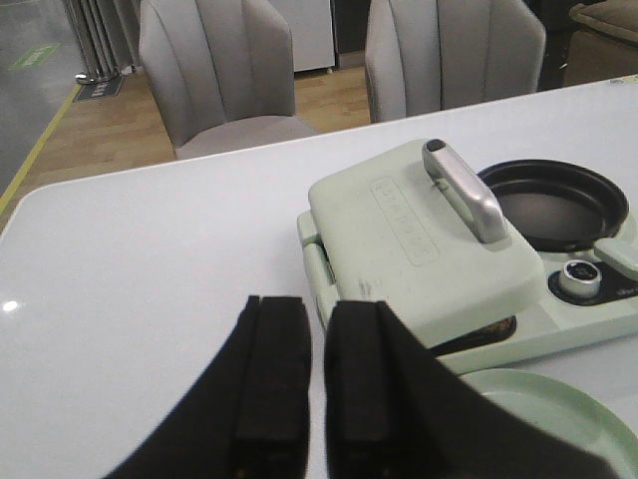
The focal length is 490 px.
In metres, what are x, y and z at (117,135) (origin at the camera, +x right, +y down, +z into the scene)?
(-1.220, -0.494, 2.960)

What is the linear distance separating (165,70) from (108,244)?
0.977 m

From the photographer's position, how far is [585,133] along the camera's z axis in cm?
81.9

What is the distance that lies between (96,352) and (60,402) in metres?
0.062

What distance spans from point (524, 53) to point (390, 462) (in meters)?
1.403

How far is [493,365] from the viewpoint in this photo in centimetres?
43.9

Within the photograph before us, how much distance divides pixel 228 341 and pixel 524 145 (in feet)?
2.653

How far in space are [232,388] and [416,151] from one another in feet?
1.653

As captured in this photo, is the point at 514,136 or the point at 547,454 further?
the point at 514,136

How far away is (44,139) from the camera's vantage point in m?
3.013

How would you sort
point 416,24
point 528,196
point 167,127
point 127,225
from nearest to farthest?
point 528,196 < point 127,225 < point 416,24 < point 167,127

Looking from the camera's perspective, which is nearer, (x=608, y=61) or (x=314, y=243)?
(x=314, y=243)

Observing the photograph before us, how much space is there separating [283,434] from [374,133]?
849mm

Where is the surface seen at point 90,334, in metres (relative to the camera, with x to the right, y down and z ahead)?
(-0.260, 0.133, 0.557)

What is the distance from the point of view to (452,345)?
0.423m

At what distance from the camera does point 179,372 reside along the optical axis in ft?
1.641

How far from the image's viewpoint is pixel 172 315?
1.863 feet

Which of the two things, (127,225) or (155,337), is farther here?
(127,225)

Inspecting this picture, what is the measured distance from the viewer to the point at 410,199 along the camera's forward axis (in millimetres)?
497

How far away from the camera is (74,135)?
300.8 centimetres

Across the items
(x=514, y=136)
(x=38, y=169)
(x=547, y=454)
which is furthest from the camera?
(x=38, y=169)

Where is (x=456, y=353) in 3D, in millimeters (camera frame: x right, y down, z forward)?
(115, 115, 416)

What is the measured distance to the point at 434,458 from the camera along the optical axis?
6.4 centimetres
